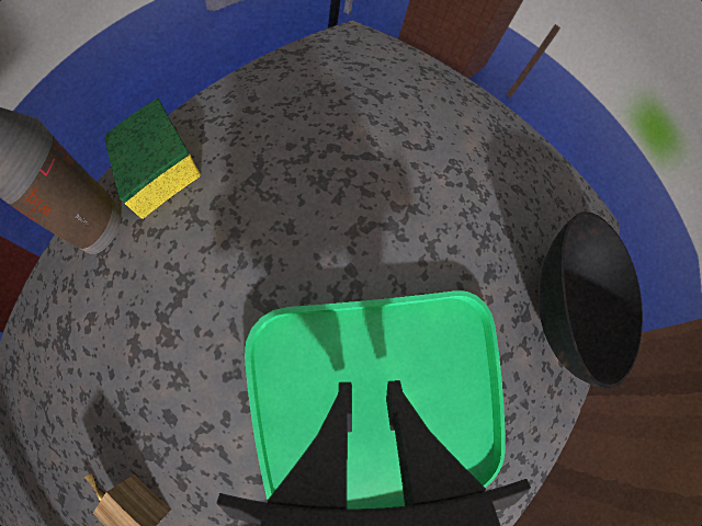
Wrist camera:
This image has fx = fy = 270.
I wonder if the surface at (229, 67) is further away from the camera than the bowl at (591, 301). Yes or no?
yes

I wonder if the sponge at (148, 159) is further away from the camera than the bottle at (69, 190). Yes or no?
yes

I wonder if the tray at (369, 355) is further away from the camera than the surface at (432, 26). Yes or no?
no

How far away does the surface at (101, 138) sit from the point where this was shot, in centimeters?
I'd estimate 98.7 cm.

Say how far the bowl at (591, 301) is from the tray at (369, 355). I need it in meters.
Around 0.248 m, point to point.

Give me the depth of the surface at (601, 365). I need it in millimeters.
165 mm, roughly.

